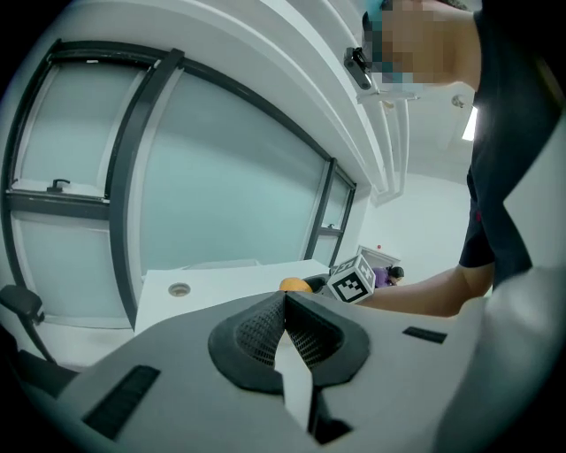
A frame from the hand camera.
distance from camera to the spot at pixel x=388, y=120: 172.7 centimeters.
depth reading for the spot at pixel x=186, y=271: 41.8 centimeters.
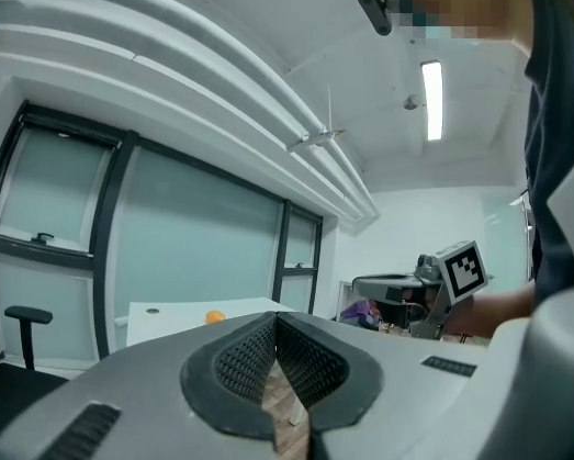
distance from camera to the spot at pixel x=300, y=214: 238.8 centimeters.
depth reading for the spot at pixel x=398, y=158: 313.9 centimeters.
